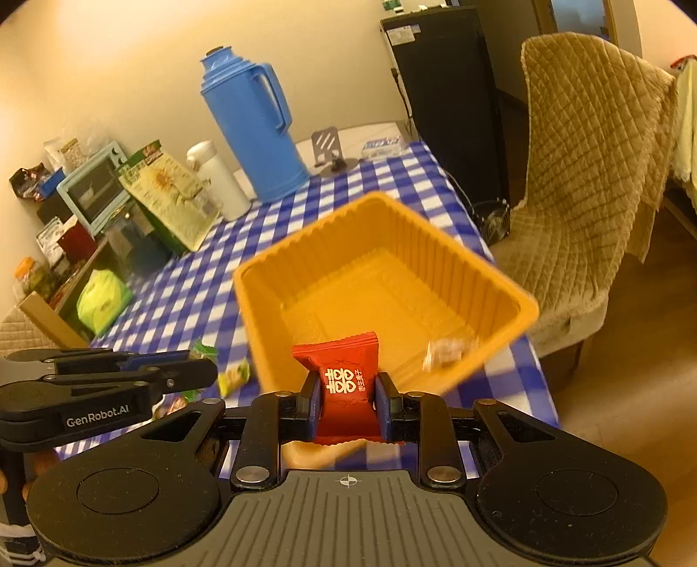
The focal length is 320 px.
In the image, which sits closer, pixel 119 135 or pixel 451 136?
pixel 451 136

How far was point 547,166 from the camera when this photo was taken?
27.75 inches

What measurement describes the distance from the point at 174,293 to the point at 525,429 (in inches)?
24.29

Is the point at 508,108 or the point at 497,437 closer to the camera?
the point at 497,437

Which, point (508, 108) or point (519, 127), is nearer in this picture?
point (519, 127)

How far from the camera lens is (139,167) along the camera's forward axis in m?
0.592

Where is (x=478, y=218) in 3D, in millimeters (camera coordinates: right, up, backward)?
(335, 170, -785)

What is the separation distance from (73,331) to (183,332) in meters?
0.790

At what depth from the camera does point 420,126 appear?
95.1cm

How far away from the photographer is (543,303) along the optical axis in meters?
0.648

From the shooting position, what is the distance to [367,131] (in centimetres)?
81.6

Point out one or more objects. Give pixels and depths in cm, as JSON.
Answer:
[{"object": "red-wrapped candy", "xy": [348, 379], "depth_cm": 12.9}, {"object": "small wrapped candy", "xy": [444, 354], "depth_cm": 27.7}]

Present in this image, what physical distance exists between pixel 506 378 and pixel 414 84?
92.0 centimetres

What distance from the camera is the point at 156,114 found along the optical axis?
1.158 meters

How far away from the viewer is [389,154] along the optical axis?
2.099 feet

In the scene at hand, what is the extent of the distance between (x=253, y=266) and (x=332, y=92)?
1.063 metres

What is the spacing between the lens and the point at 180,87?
1.090 meters

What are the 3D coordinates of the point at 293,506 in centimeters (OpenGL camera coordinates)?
(-1.0, -3.8, -4.6)
